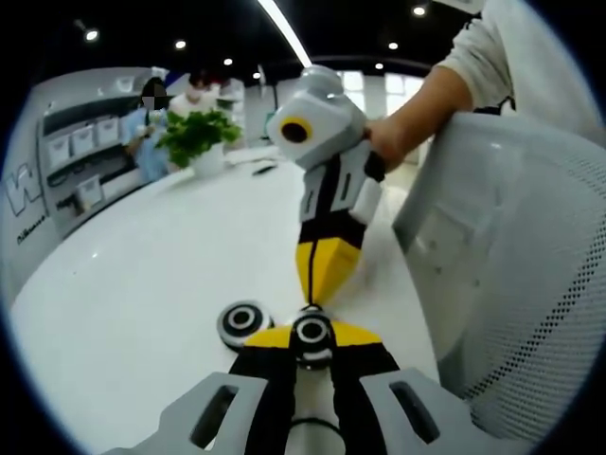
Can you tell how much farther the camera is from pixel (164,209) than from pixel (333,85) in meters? 0.306 meters
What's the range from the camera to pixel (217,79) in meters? 2.897 meters
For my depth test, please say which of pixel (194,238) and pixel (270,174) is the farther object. pixel (270,174)
